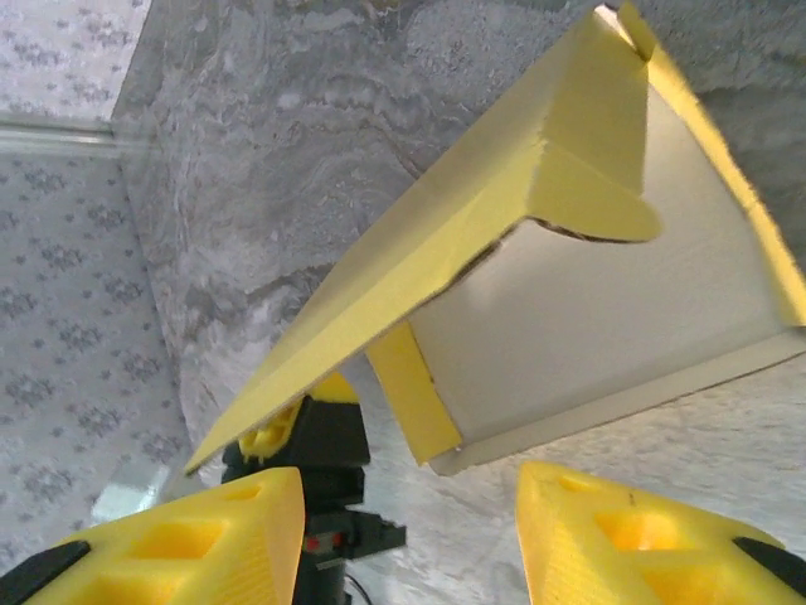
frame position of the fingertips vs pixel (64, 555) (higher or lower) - higher
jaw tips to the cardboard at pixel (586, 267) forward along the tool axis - 14.9 cm
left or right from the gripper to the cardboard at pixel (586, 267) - right
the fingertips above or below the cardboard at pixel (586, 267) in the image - below
